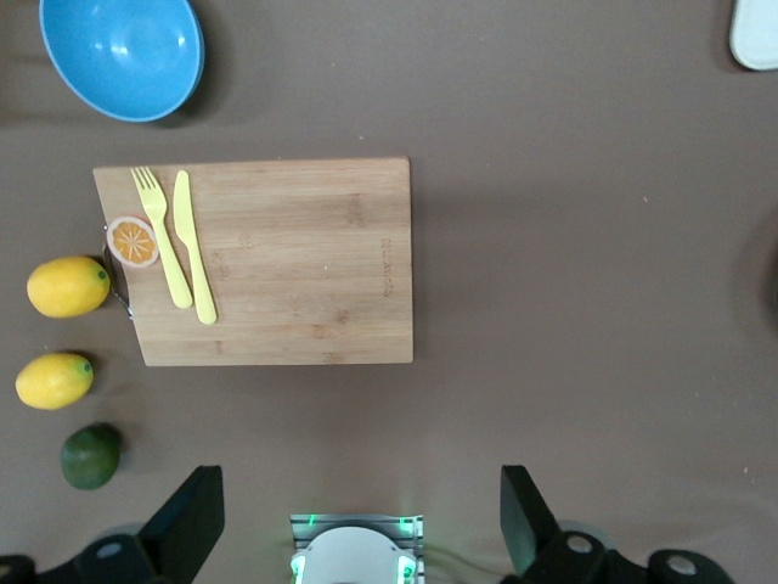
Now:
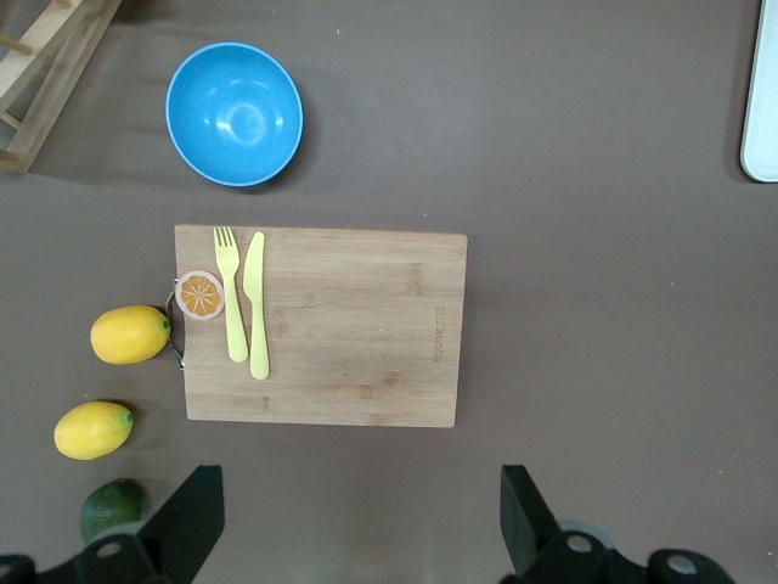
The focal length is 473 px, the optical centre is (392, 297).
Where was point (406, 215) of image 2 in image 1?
[340, 140]
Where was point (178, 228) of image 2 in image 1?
[96, 171]
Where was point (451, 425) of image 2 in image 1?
[410, 360]
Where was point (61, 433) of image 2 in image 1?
[22, 386]
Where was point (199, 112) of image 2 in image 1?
[87, 36]
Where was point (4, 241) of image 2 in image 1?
out of view
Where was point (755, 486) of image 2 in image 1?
[731, 405]
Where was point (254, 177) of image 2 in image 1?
[161, 108]
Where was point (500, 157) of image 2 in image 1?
[440, 63]
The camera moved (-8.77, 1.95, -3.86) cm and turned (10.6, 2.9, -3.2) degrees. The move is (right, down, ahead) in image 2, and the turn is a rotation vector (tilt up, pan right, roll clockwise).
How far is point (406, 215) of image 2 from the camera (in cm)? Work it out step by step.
Match in image 1: (340, 140)
Lens distortion: small
Corrected for the turn = (340, 140) rotated by (-10.6, -2.9, 3.2) degrees = (324, 229)
Shift in x = 324 - 406 = -82 px
Pixels from centre = 324 - 392 = -68 px
Depth = (focal length * move right - pixels from centre * move ahead) / shift = (473 * (-8.77) - (-68) * (-3.86)) / (-82) = (-4148.21 - 262.48) / (-82) = -4410.69 / (-82) = 53.8 cm
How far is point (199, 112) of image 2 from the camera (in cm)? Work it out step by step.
Match in image 1: (87, 36)
Lens distortion: small
Corrected for the turn = (87, 36) rotated by (-10.6, -2.9, 3.2) degrees = (91, 119)
Shift in x = 91 - 199 = -108 px
Pixels from centre = 91 - 392 = -301 px
Depth = (focal length * move right - pixels from centre * move ahead) / shift = (473 * (-8.77) - (-301) * (-3.86)) / (-108) = (-4148.21 - 1161.86) / (-108) = -5310.07 / (-108) = 49.2 cm
